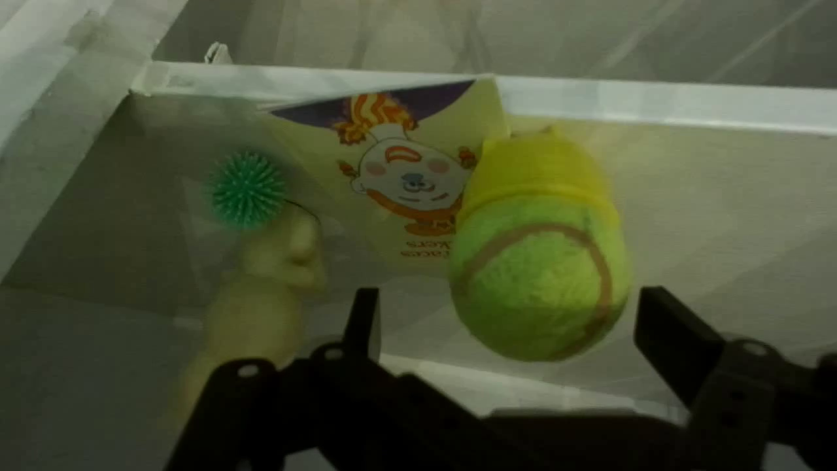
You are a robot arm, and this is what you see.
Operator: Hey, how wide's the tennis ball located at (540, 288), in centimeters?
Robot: I'd say 6 centimeters.
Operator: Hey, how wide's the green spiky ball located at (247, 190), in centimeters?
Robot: I'd say 4 centimeters.
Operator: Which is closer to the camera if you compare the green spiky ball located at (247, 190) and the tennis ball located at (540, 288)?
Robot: That would be the tennis ball.
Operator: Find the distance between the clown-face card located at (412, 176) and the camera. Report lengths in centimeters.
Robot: The depth is 22 centimeters.
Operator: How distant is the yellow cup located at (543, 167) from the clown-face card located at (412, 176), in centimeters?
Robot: About 7 centimeters.
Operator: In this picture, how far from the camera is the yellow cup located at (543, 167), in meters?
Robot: 0.17 meters or so.
